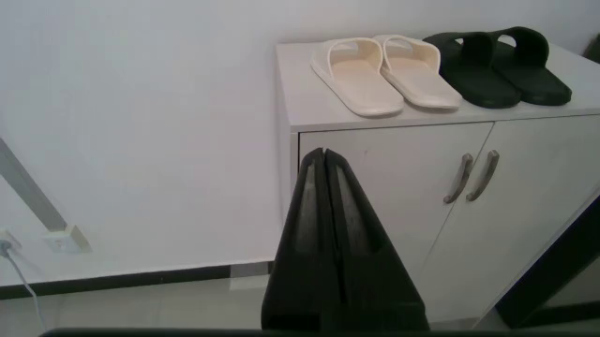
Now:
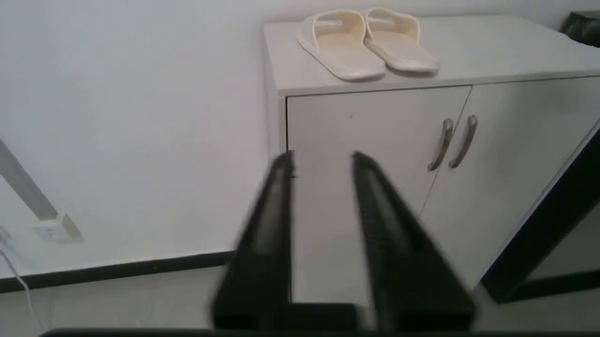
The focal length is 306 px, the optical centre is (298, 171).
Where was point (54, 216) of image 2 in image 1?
[64, 228]
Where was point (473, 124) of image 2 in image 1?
[494, 159]
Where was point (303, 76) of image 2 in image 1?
[317, 111]
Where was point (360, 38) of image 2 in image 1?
[377, 67]
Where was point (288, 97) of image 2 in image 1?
[301, 133]
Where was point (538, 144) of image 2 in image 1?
[562, 178]
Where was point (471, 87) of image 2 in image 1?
[493, 123]
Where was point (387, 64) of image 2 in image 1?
[406, 98]
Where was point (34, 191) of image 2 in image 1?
[44, 203]
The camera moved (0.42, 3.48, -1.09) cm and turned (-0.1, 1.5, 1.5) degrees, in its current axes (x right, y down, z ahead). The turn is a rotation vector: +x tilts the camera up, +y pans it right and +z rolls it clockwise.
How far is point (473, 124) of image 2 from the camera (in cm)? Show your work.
In image 1: (494, 159)
Lens distortion: small
Corrected for the turn = (494, 159) rotated by (0.1, -1.5, -1.5) degrees = (483, 154)
Shift in y = 154 − 124 = 30 px
Pixels from centre = 154 − 171 = -17 px
Depth = (focal length × move down − pixels from centre × move ahead) / shift = (306 × 3.48 − (-17) × (-1.09)) / 30 = (1064.88 − 18.53) / 30 = 1046.35 / 30 = 34.9 cm
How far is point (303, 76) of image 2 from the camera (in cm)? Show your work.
In image 1: (317, 111)
Lens distortion: small
Corrected for the turn = (317, 111) rotated by (0.1, -1.5, -1.5) degrees = (307, 110)
Shift in y = 110 − 76 = 34 px
Pixels from centre = 110 − 171 = -61 px
Depth = (focal length × move down − pixels from centre × move ahead) / shift = (306 × 3.48 − (-61) × (-1.09)) / 34 = (1064.88 − 66.49) / 34 = 998.39 / 34 = 29.4 cm
